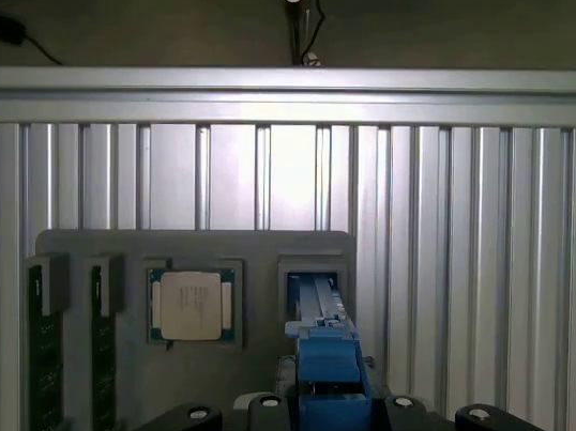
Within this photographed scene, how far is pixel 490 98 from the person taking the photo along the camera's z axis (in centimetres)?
27.3

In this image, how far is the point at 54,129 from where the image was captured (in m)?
0.277

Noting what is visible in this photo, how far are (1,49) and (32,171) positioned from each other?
112.4cm

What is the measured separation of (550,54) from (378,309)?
1142mm

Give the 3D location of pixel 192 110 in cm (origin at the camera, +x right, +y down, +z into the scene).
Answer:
(-6.3, -6.9, 27.4)

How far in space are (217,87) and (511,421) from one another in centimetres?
24.2

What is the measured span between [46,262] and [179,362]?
102mm

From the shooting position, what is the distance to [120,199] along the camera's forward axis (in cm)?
27.6

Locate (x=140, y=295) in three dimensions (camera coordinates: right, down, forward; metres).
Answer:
(-0.094, 0.051, 0.272)

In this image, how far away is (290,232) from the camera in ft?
0.888

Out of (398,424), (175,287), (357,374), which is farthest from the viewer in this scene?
(175,287)

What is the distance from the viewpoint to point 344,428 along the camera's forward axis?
109 mm

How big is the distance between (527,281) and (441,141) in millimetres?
108

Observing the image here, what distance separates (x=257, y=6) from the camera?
1.106m

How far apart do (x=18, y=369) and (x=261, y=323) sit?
0.165 meters

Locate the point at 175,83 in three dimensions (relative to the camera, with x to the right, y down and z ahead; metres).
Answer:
(-0.074, -0.086, 0.274)

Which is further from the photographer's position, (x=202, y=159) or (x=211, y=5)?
(x=211, y=5)

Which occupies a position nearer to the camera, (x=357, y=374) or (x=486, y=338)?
(x=357, y=374)

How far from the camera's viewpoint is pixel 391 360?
27.5 cm

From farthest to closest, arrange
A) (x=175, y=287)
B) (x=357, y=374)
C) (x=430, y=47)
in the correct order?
(x=430, y=47) > (x=175, y=287) > (x=357, y=374)

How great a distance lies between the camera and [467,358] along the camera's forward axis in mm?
275

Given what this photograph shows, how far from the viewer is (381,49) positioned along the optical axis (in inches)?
42.81

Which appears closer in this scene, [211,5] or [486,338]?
[486,338]
